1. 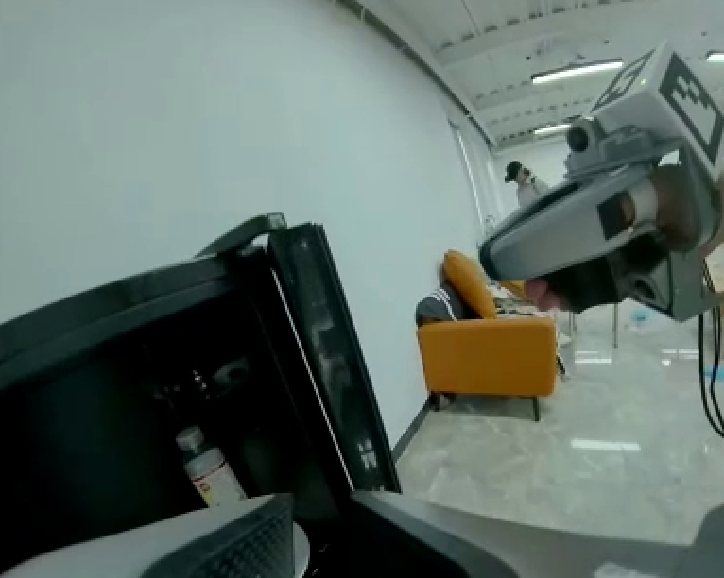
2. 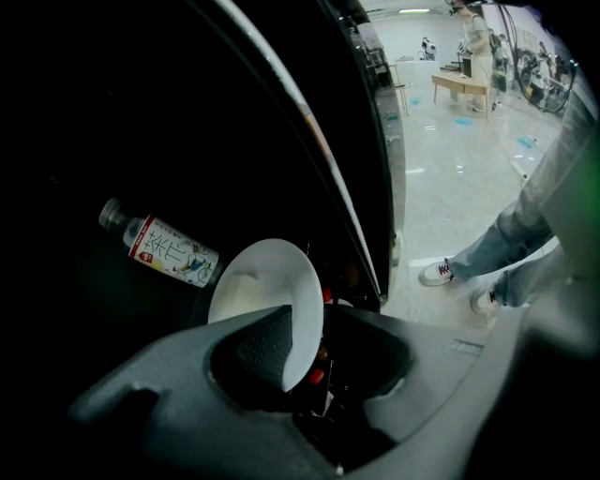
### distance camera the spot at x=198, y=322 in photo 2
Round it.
The camera is 8 inches from the spot at x=198, y=322 in photo 2.

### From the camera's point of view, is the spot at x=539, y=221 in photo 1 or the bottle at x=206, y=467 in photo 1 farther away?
That's the bottle at x=206, y=467 in photo 1.

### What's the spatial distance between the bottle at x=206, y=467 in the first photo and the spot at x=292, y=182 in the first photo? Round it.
34 inches

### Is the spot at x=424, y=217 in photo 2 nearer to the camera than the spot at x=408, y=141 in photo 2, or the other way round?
The spot at x=424, y=217 in photo 2 is nearer.

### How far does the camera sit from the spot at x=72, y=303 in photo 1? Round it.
That's 4 inches.

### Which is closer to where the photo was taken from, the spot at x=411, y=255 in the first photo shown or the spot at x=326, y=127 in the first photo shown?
The spot at x=326, y=127 in the first photo shown is nearer.

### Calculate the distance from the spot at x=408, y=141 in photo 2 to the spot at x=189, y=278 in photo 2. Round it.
Straight line: 65 inches.

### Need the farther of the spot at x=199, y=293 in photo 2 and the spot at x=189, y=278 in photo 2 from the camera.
That's the spot at x=199, y=293 in photo 2.

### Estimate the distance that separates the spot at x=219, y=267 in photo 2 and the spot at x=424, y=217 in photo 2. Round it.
approx 38 inches

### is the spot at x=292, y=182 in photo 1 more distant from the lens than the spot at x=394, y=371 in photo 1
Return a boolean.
false

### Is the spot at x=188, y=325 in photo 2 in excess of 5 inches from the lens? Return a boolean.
true

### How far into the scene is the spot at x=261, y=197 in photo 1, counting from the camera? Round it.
Somewhere near 32 inches.

